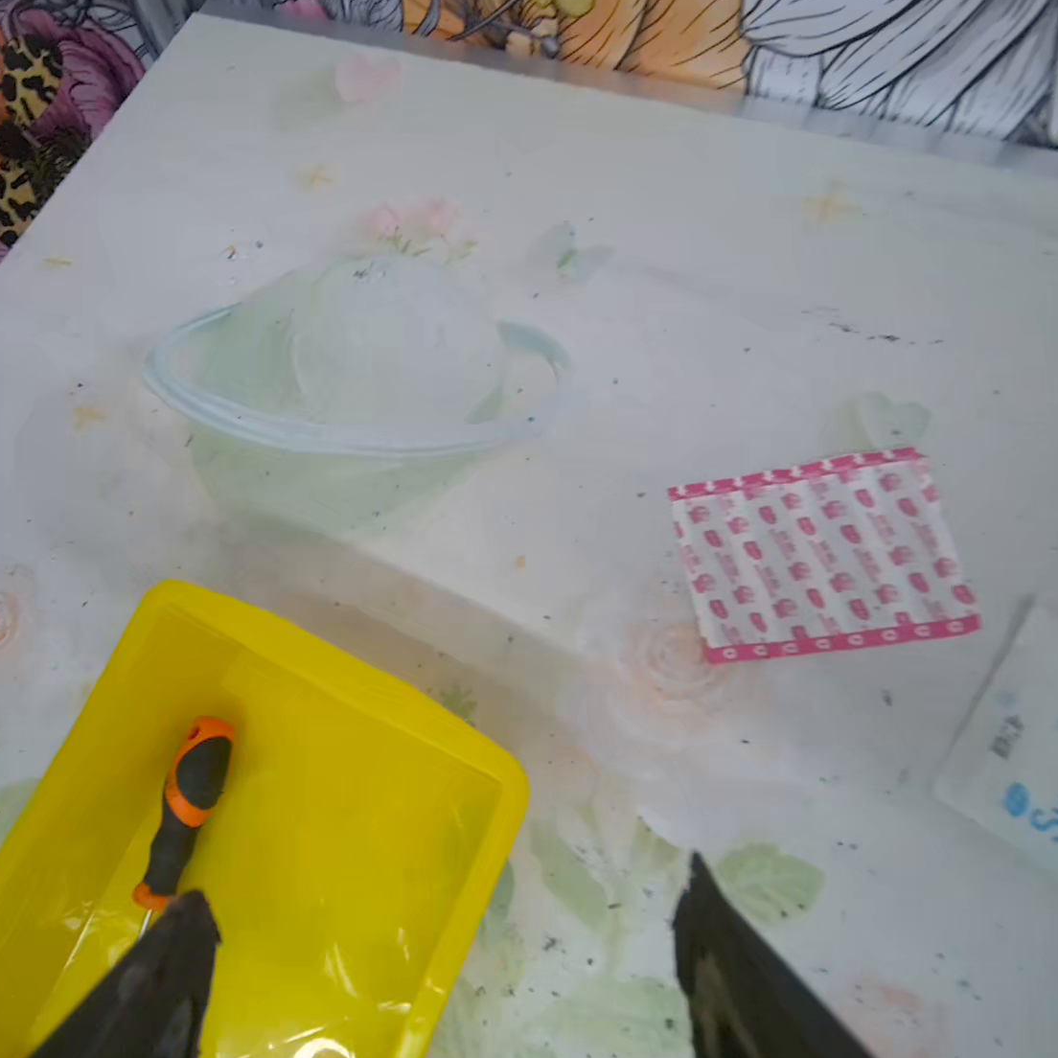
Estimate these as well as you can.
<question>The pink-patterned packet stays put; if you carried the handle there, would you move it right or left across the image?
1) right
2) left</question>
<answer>1)</answer>
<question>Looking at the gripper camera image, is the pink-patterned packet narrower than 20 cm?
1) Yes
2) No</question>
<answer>1)</answer>
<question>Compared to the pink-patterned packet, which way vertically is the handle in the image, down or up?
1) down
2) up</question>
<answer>1)</answer>
